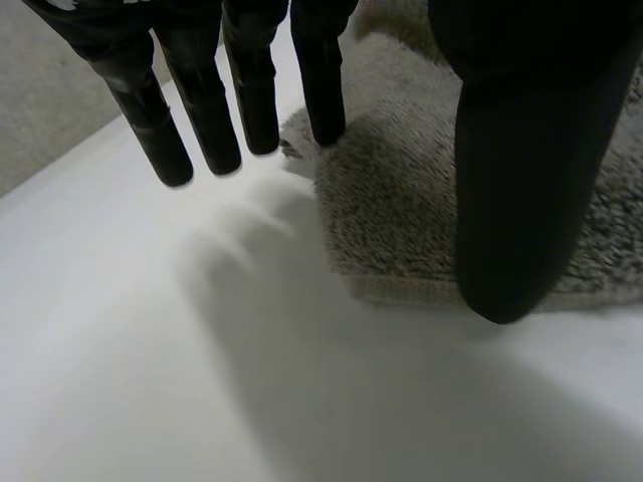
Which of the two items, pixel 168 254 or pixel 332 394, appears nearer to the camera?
pixel 332 394

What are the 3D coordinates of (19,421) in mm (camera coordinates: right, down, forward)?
(-197, 115, 254)

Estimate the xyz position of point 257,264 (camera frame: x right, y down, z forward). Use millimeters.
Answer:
(-46, 14, 280)

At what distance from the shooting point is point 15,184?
60.6 centimetres

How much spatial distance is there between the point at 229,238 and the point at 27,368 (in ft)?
0.558

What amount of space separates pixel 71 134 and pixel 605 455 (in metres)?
0.740

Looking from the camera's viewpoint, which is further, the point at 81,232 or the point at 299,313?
the point at 81,232

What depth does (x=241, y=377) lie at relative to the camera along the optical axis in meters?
0.226

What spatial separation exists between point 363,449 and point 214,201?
0.795ft

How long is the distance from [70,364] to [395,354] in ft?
0.734

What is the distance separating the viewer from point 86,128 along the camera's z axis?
0.631m

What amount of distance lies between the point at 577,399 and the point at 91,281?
1.117ft

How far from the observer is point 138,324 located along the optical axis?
0.910ft

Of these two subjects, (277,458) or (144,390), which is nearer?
(277,458)

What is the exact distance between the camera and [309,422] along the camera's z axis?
0.197 meters

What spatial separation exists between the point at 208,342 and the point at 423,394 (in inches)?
5.29

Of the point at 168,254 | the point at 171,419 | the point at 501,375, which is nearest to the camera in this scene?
the point at 501,375

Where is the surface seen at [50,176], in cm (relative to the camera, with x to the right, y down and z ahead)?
(-37.8, -9.5, 54.3)

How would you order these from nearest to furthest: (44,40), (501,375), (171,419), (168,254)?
(501,375), (171,419), (168,254), (44,40)

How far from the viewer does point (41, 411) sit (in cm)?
25.3

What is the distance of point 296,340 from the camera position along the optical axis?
22.9cm

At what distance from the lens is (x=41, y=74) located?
0.578 metres

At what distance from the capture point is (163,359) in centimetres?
25.0
